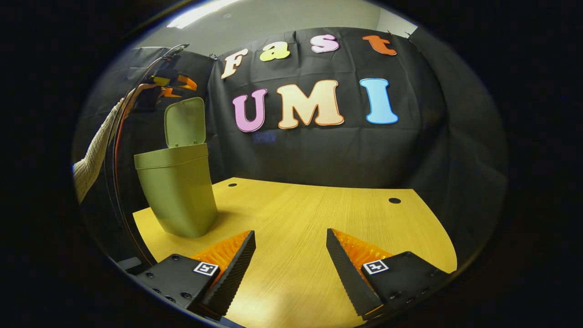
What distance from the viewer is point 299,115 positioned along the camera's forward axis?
70.1 cm

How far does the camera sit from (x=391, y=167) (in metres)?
0.584

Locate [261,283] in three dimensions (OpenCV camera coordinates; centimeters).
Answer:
(-5.2, 22.5, 21.3)

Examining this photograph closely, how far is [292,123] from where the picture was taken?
0.730 metres

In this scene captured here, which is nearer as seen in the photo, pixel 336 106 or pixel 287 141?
pixel 336 106

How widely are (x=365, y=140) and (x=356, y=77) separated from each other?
1.237ft

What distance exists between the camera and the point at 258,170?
912 millimetres

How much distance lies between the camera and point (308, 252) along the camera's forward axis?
301 mm

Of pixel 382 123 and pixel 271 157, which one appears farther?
pixel 271 157

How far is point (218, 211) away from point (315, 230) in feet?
1.204

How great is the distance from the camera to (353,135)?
62.2 cm

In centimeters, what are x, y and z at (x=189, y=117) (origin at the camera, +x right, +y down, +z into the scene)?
(-32.7, -23.1, 37.0)

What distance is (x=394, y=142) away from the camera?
0.545 meters

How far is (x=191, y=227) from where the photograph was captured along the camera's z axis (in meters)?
0.321

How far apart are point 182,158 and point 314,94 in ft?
2.203

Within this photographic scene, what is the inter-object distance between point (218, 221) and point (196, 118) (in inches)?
15.57

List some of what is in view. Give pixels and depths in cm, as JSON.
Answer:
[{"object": "raised lid", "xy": [184, 120], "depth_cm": 37.4}]

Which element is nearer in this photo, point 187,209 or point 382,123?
point 187,209
